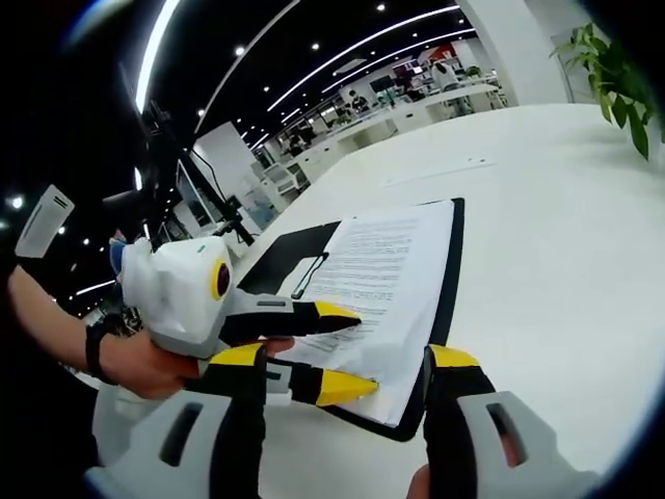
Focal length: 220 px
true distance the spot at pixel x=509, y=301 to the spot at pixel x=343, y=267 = 21.8 centimetres
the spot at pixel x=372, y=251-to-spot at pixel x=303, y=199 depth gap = 51.3 centimetres
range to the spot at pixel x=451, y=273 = 20.9 centimetres
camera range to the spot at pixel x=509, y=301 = 14.9 centimetres
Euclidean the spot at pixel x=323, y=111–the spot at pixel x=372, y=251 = 589.6 centimetres
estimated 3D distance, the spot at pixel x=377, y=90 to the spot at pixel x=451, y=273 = 597.1 centimetres
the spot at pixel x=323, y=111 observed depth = 485.4 centimetres
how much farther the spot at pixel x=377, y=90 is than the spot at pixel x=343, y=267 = 409.1 centimetres
